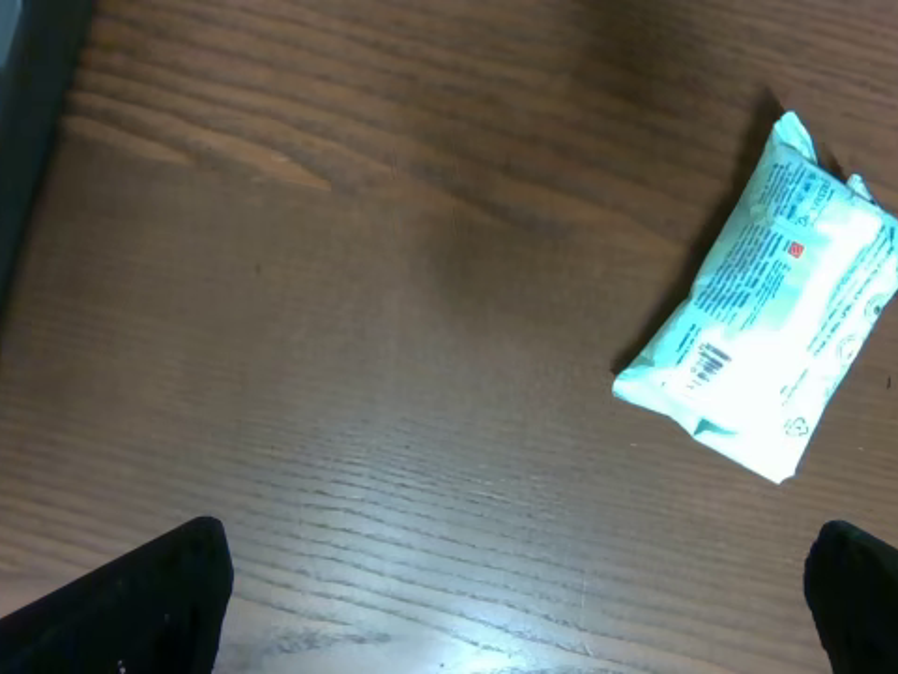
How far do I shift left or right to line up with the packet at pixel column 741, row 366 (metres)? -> The arm's lateral step to align the jaws with the packet at pixel column 741, row 366 is 0.090 metres right.
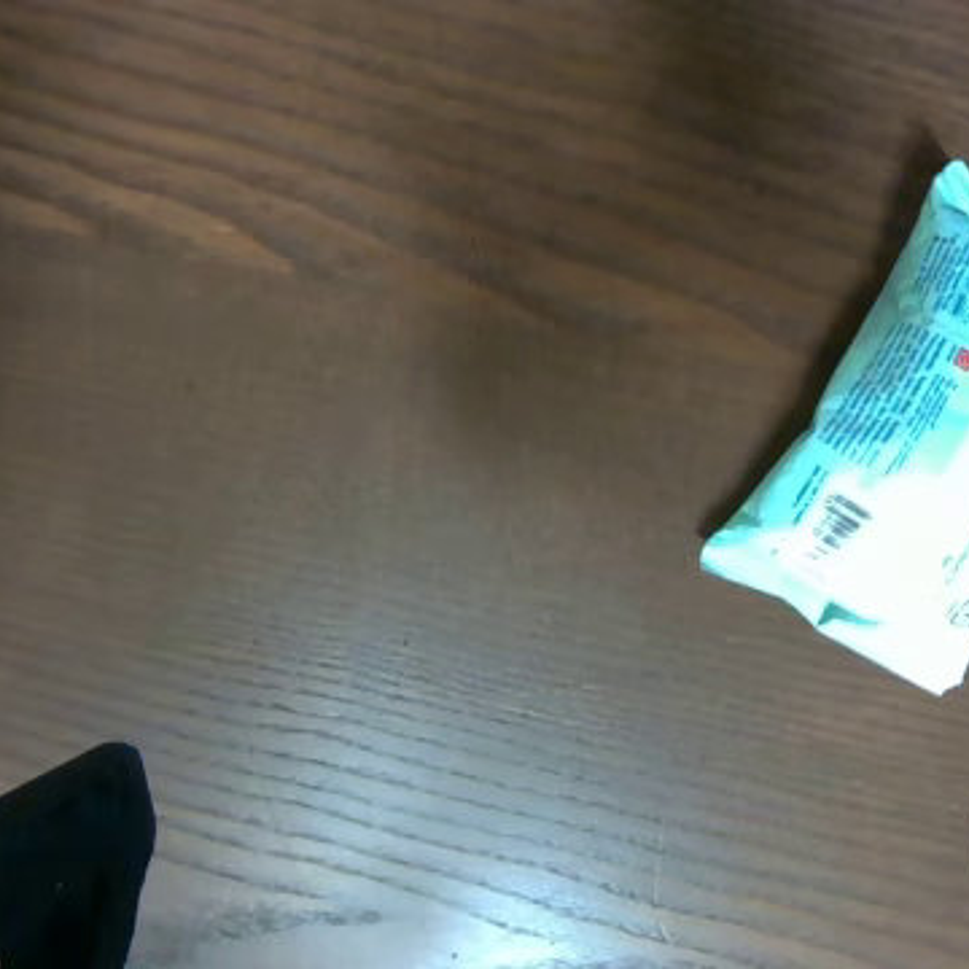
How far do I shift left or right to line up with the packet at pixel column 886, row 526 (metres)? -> The arm's lateral step to align the jaws with the packet at pixel column 886, row 526 is 0.090 metres right.
